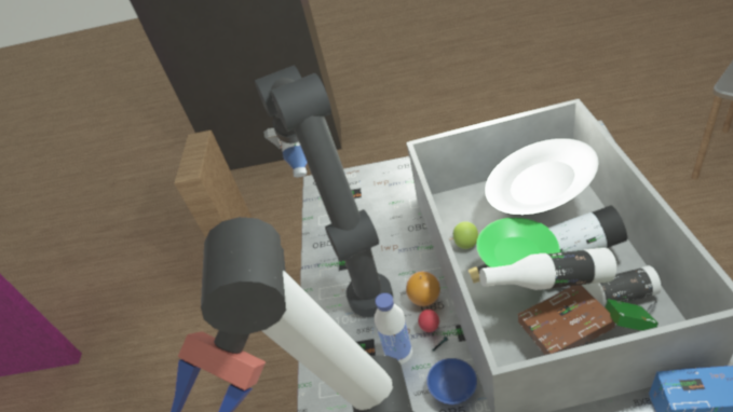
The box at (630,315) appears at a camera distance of 36.0 in.
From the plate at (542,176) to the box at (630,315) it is 13.6 in.
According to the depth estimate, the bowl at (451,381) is 39.3 in from the camera.
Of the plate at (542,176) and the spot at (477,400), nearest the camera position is the spot at (477,400).
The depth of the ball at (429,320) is 41.7 in.
